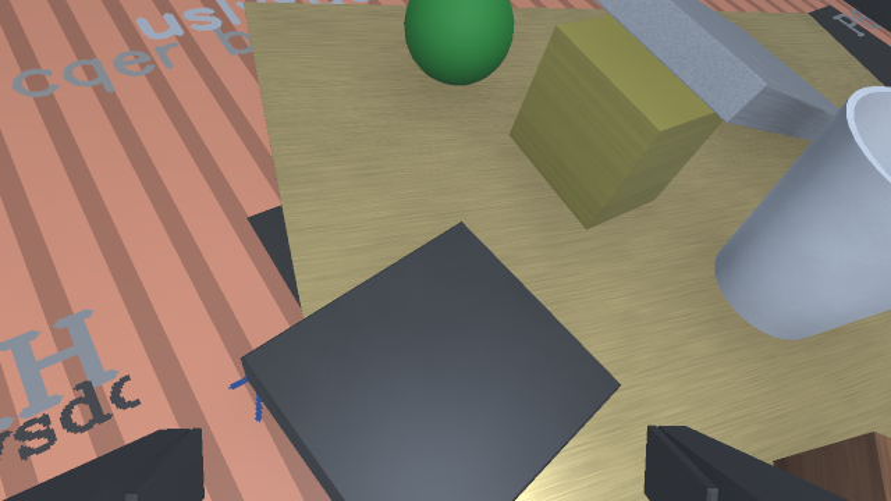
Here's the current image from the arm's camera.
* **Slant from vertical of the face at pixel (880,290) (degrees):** 7
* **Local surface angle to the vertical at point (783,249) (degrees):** 8
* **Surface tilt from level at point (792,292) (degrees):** 83
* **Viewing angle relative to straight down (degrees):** 36
